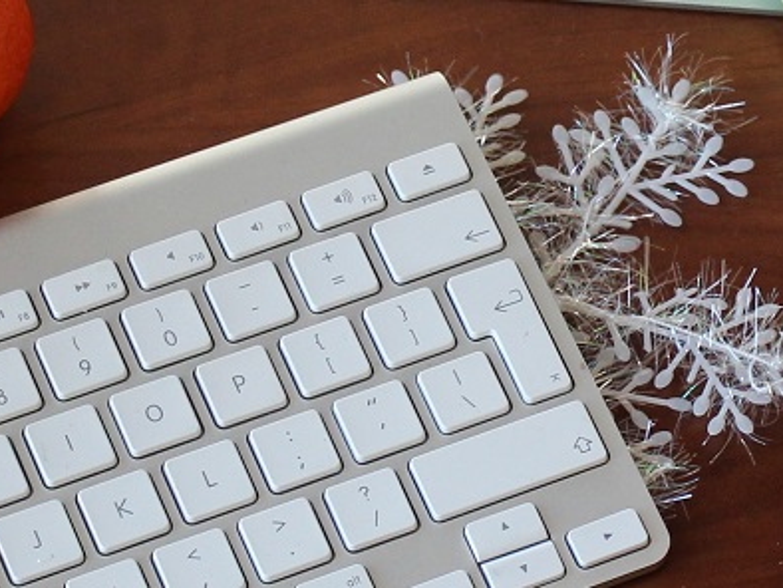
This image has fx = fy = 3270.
longest dimension the keyboard key at (507, 459)
(Unit: centimetres) Just the number. 4
